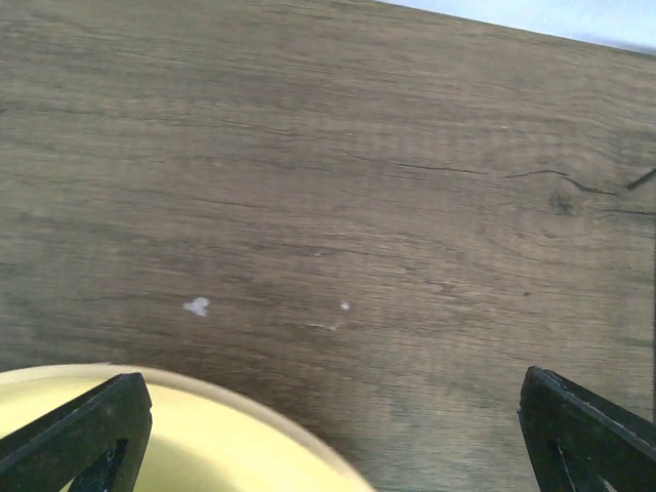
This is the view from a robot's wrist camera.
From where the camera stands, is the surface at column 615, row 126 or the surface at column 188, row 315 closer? The surface at column 188, row 315.
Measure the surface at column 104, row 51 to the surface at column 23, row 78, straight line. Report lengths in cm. 3.7 centimeters.
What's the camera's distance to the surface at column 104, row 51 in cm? 18.5 centimeters.
